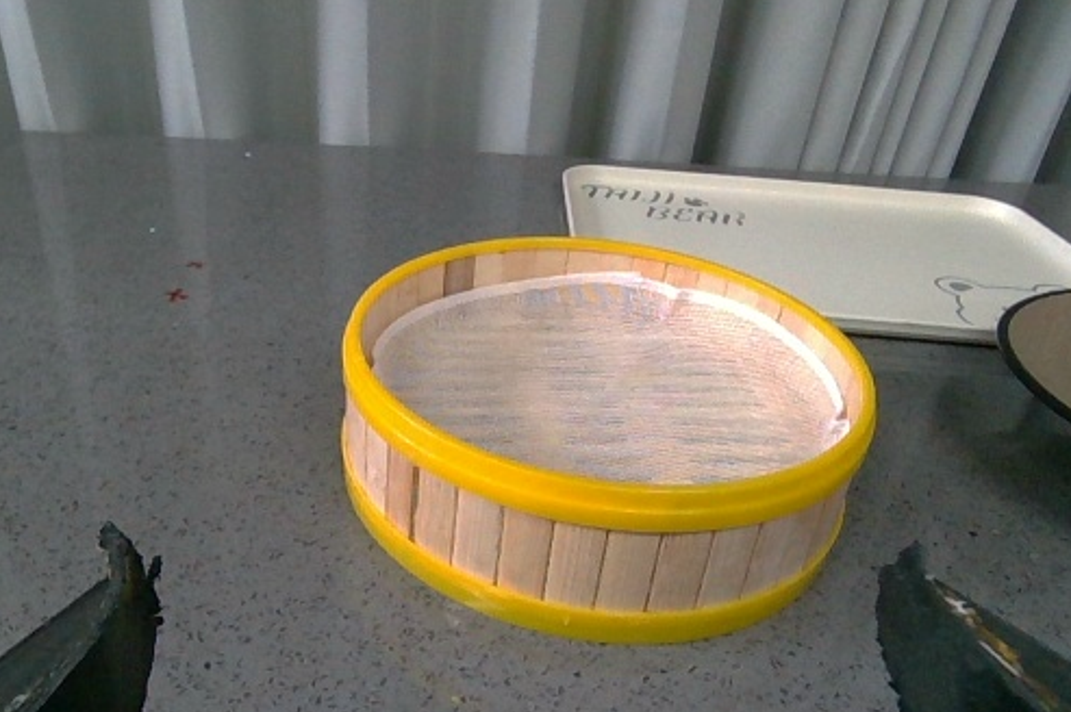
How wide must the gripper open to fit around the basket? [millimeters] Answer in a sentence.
That'd be about 185 mm.
